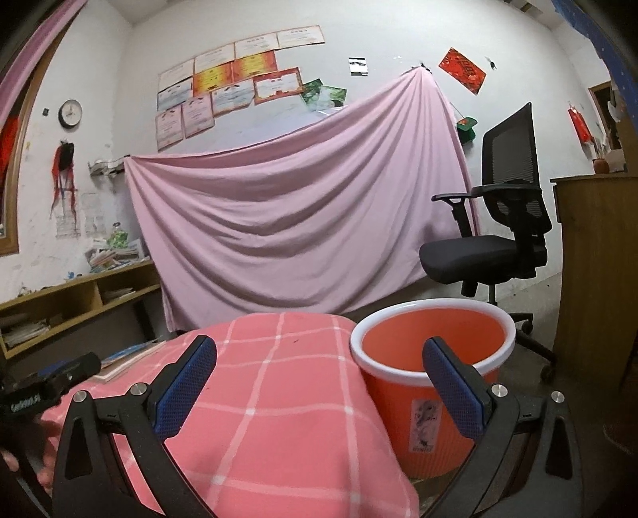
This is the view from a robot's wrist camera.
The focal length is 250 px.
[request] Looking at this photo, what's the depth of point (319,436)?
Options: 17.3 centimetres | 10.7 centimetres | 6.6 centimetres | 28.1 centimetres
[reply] 17.3 centimetres
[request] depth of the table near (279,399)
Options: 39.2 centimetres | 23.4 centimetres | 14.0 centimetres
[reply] 23.4 centimetres
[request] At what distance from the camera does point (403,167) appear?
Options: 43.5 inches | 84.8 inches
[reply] 43.5 inches
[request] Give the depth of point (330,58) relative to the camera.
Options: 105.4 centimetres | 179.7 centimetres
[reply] 105.4 centimetres
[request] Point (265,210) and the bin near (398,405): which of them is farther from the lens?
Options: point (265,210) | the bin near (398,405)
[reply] point (265,210)
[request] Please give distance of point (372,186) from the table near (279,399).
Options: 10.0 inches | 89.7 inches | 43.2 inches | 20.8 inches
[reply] 43.2 inches
